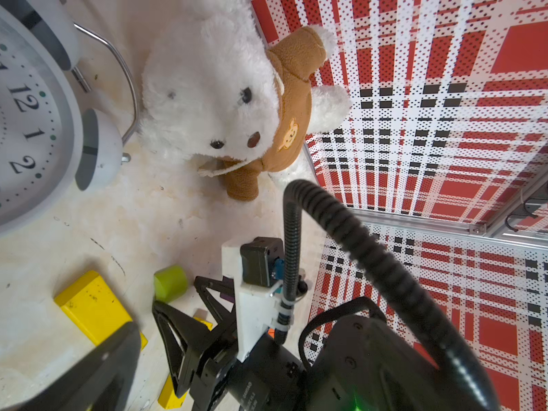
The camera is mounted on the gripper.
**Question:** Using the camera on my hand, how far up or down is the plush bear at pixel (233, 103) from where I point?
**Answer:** In the wrist camera image, the vertical offset of the plush bear at pixel (233, 103) from the gripper's pointing line is 0.071m up.

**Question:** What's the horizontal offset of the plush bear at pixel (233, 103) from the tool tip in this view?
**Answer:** To line the gripper up with the plush bear at pixel (233, 103), it needs to move 0.014m left.

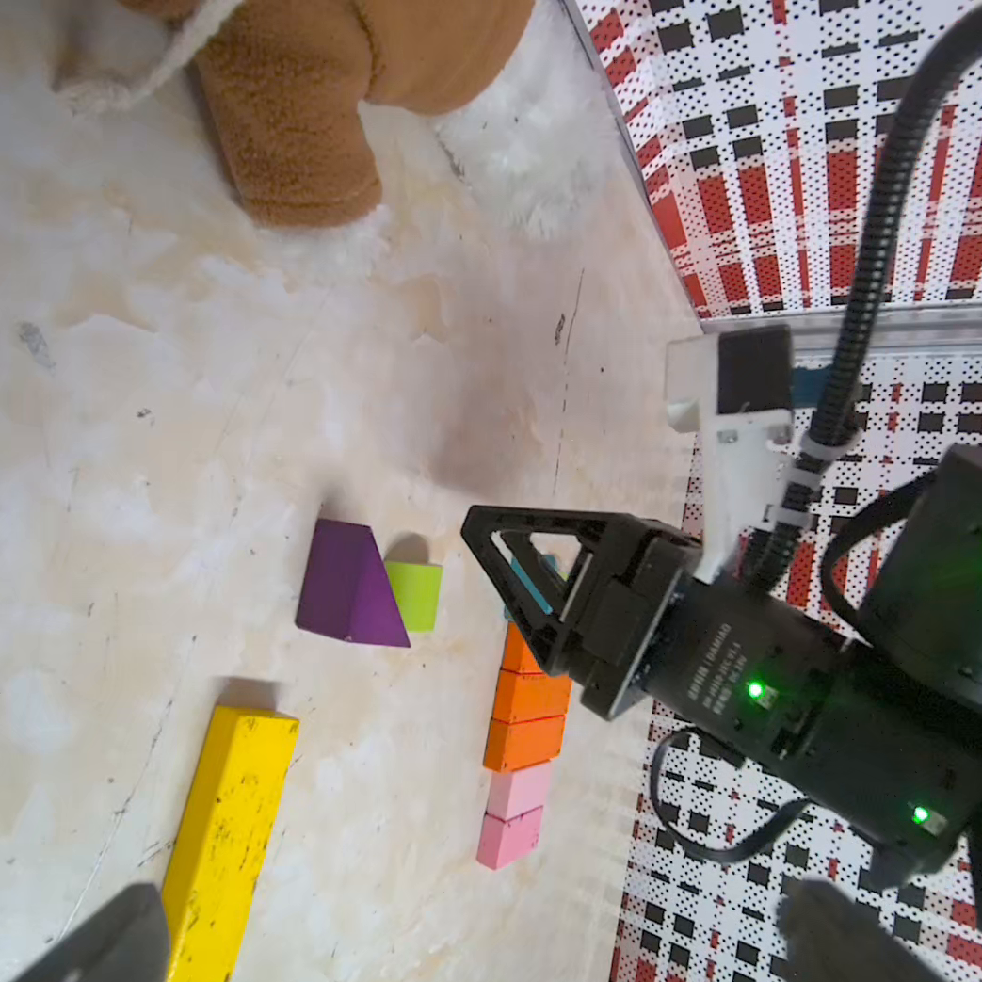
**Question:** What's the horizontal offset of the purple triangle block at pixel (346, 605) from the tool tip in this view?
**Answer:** To line the gripper up with the purple triangle block at pixel (346, 605), it needs to move 0.047m left.

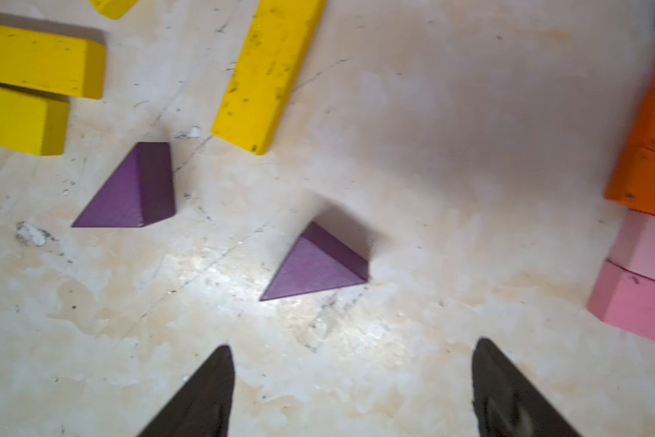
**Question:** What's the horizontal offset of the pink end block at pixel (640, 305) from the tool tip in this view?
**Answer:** To line the gripper up with the pink end block at pixel (640, 305), it needs to move 0.156m right.

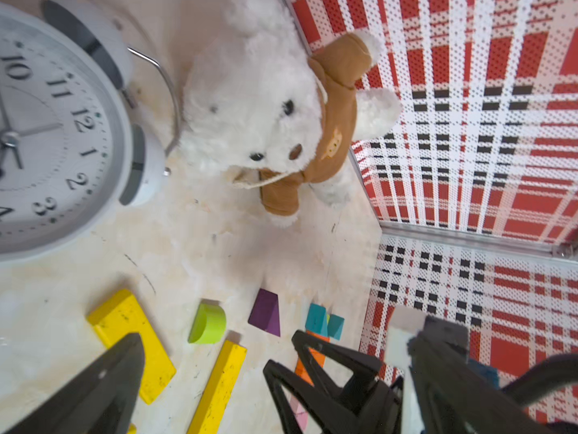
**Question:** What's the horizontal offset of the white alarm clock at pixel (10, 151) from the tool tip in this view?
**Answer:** To line the gripper up with the white alarm clock at pixel (10, 151), it needs to move 0.117m left.

